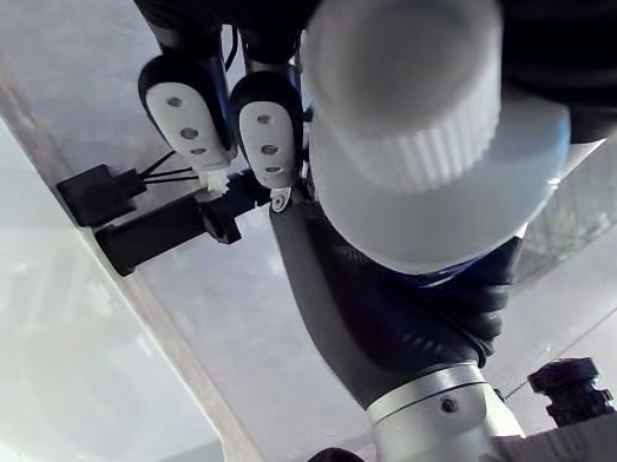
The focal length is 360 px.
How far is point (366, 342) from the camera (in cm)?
10.8
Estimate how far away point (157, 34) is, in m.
0.075
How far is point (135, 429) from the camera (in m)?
0.278
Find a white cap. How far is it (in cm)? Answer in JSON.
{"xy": [402, 51], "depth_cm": 5.0}
